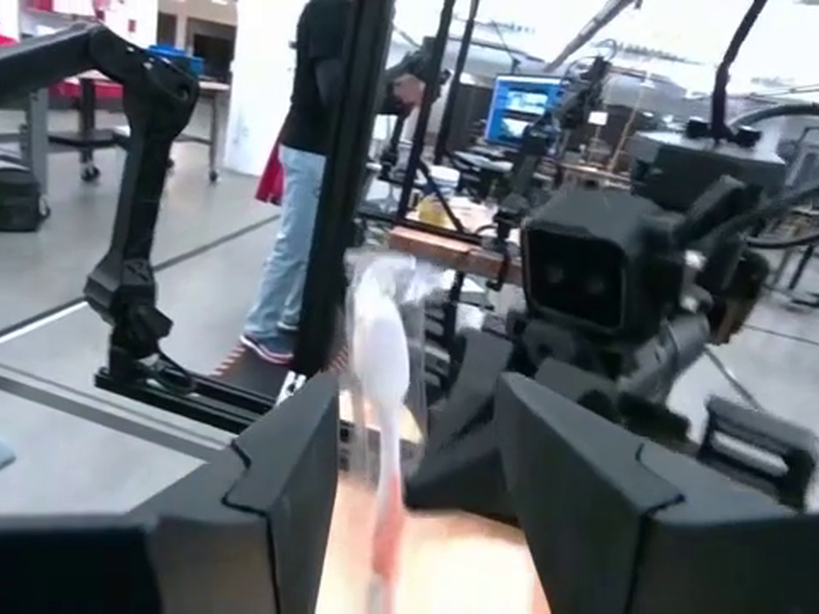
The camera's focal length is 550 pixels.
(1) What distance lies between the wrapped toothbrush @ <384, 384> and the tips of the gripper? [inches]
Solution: 1.6
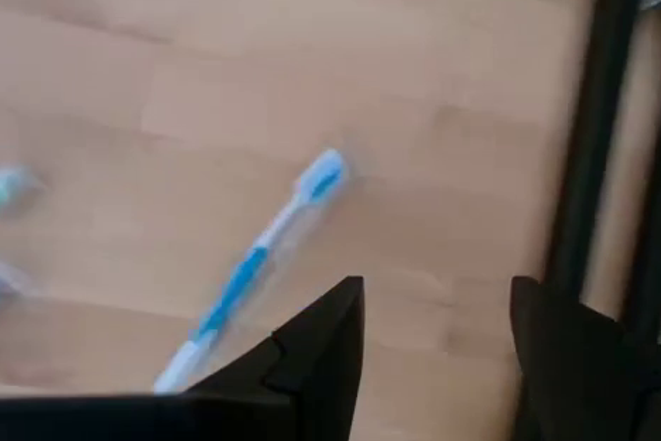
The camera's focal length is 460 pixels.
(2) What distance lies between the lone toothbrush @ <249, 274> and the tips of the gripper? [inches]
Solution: 6.5
